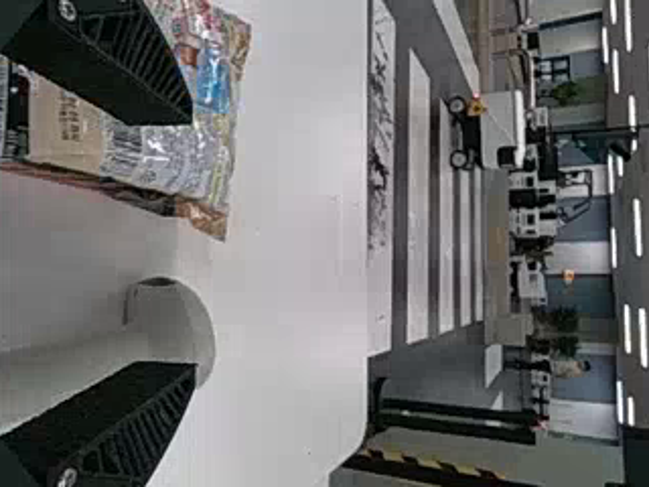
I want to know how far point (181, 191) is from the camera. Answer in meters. 0.28 metres
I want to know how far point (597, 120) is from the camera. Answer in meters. 12.97 metres
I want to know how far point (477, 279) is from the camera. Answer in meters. 5.75 metres
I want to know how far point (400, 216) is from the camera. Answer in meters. 3.07 metres
